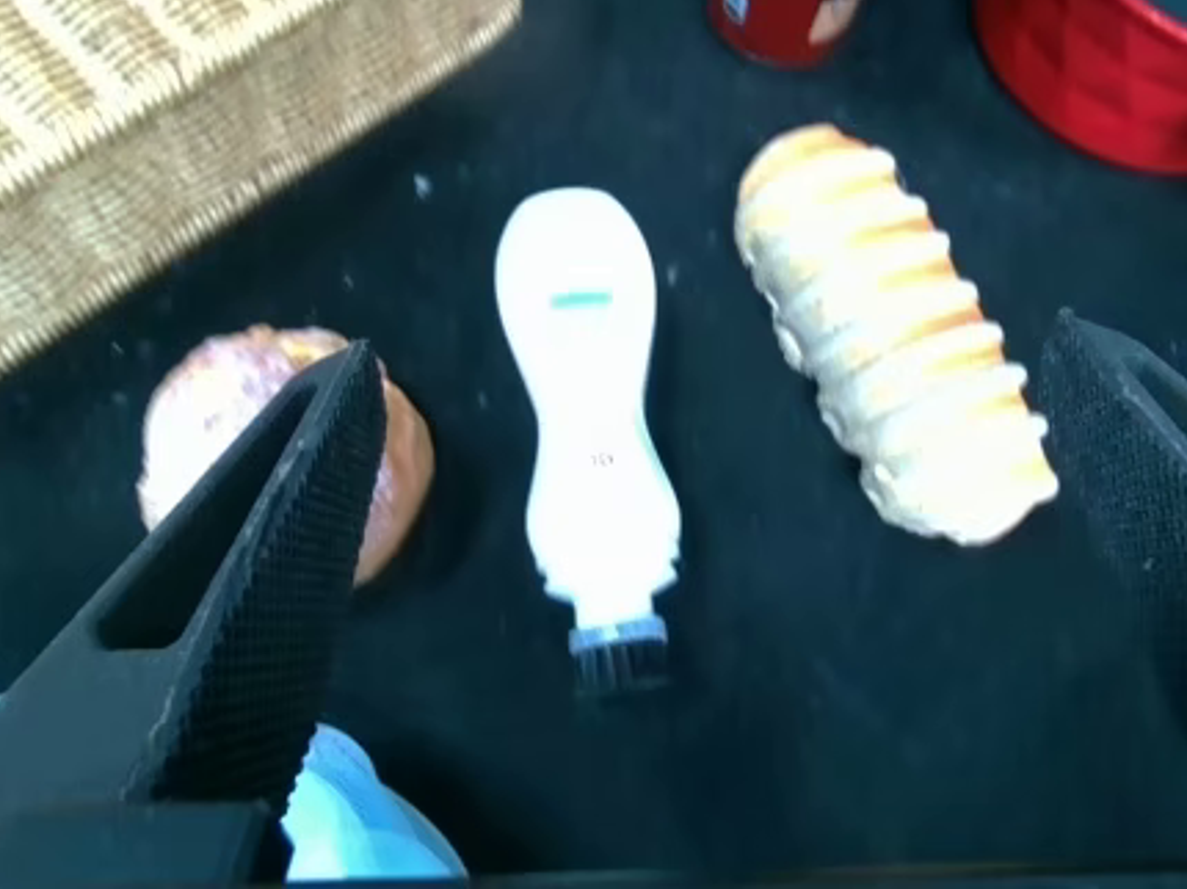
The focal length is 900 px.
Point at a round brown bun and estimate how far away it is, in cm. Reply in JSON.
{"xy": [211, 396], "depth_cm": 22.0}
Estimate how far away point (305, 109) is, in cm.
28.6
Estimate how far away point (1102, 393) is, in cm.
10.3
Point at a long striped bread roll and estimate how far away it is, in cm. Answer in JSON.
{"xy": [887, 335], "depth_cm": 27.1}
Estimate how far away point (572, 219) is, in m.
0.274
